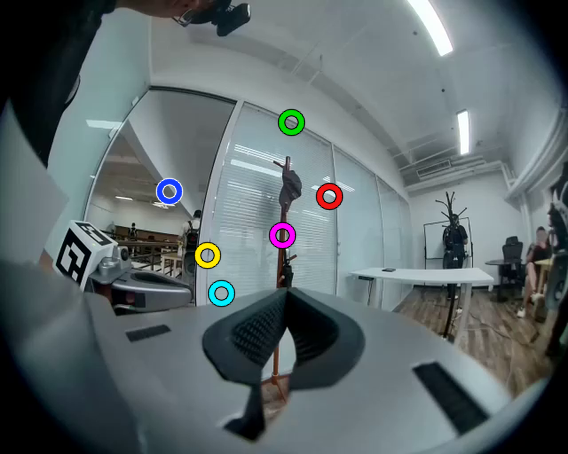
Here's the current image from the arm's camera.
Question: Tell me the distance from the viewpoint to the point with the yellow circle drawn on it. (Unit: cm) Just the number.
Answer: 68.2

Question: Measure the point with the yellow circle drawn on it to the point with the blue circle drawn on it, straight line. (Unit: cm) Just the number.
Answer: 309.8

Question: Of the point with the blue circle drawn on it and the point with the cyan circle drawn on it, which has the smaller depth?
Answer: point with the cyan circle drawn on it

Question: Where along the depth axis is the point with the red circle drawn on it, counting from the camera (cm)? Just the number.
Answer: 123.9

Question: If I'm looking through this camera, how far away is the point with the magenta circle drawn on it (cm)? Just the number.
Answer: 75.1

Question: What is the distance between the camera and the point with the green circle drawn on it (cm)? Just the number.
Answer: 117.1

